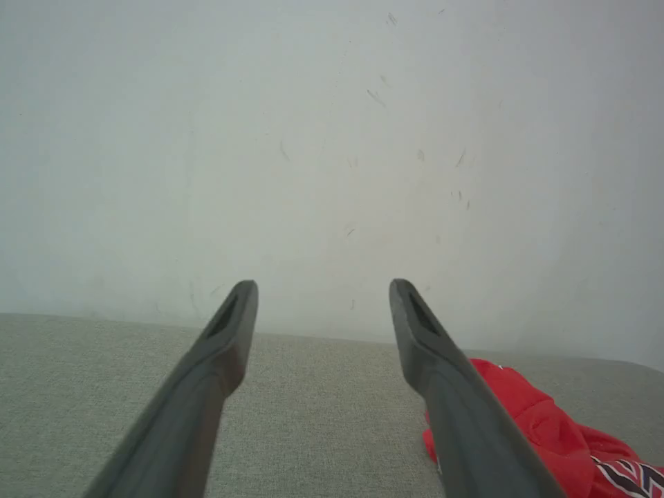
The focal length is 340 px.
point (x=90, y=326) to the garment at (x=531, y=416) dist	46.4cm
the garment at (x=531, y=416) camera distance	26.7cm
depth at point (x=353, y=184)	51.1cm
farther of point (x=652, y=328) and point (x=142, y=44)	point (x=652, y=328)
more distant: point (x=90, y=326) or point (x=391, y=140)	point (x=391, y=140)
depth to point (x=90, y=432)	25.9cm
